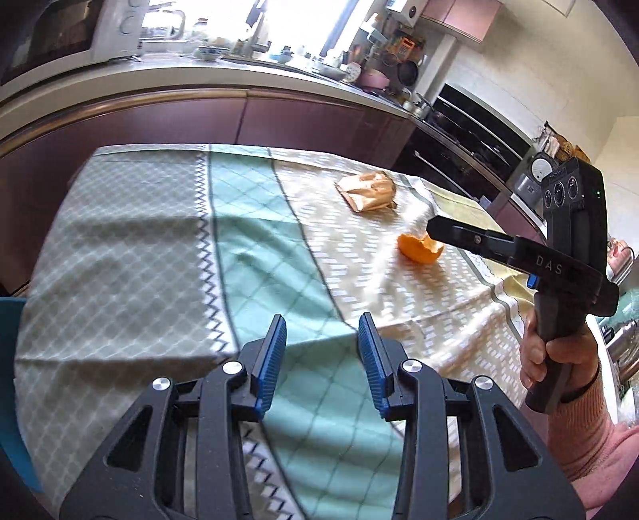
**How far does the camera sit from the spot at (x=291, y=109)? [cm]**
Roughly 64.3 centimetres.

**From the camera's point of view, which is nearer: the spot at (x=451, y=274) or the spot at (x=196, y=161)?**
The spot at (x=196, y=161) is closer to the camera.

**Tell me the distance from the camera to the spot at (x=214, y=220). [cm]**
Close to 18.8 centimetres.

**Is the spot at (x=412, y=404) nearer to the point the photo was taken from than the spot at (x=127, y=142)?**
yes

